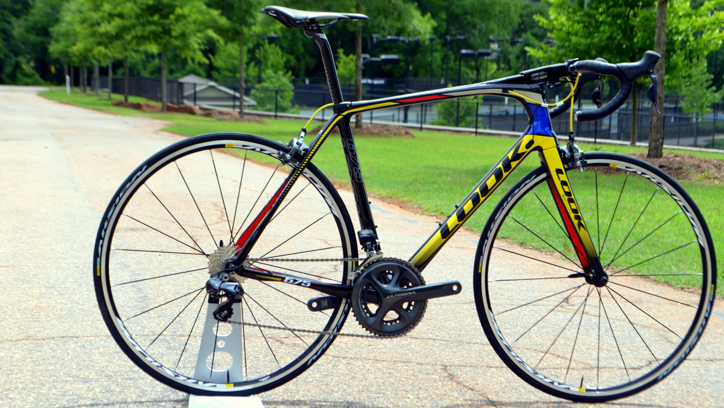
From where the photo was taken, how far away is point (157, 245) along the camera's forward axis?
5699 millimetres

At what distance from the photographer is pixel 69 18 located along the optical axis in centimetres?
5125

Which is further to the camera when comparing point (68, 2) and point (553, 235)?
point (68, 2)

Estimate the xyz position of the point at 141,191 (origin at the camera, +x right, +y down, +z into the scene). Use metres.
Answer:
(-2.74, -0.16, 8.34)

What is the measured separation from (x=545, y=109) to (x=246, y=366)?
1756 mm

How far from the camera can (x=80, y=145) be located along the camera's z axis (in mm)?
14148

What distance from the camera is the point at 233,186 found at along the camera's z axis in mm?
9195

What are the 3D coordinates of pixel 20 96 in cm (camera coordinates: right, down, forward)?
(-2176, -683, 4278)

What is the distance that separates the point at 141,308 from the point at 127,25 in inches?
1173

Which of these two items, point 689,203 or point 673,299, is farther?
point 673,299

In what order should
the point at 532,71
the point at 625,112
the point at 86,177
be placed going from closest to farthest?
the point at 532,71, the point at 86,177, the point at 625,112

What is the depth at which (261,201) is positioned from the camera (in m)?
7.98

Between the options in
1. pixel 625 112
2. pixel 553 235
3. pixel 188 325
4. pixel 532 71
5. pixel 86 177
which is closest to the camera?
pixel 532 71

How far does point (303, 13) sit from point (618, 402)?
7.09 feet

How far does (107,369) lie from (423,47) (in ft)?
257

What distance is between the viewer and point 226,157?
1255cm

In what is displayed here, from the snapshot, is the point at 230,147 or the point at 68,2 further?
the point at 68,2

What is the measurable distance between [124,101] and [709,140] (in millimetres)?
29479

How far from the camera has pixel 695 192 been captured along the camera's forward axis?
970 cm

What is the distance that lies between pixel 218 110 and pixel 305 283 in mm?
29108

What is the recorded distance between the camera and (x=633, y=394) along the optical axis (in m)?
2.90

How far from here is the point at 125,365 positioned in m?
3.24

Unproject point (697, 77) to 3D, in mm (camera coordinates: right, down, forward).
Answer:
(8473, -3202, 16953)
